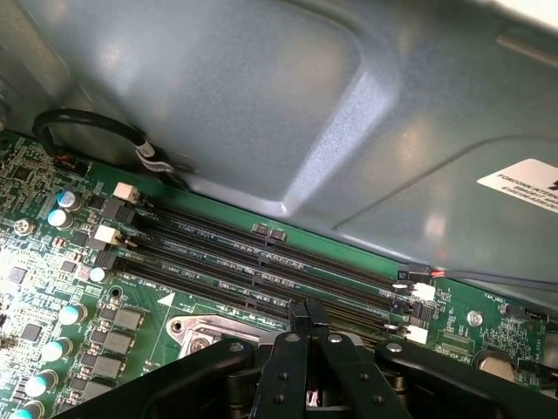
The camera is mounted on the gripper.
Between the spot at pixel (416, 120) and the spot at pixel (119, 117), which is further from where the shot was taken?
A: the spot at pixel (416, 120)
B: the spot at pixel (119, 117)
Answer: B
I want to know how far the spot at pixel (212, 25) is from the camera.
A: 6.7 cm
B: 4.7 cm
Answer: A
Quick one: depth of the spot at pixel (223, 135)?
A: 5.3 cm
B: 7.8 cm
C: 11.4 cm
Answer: C
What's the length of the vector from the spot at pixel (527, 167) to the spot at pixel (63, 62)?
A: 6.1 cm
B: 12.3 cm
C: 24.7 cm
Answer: B
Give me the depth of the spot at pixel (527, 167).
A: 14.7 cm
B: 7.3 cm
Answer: B
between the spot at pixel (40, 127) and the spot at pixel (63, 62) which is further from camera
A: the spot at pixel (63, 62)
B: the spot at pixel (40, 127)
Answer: B
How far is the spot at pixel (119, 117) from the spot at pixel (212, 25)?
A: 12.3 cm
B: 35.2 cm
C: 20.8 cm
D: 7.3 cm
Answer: D
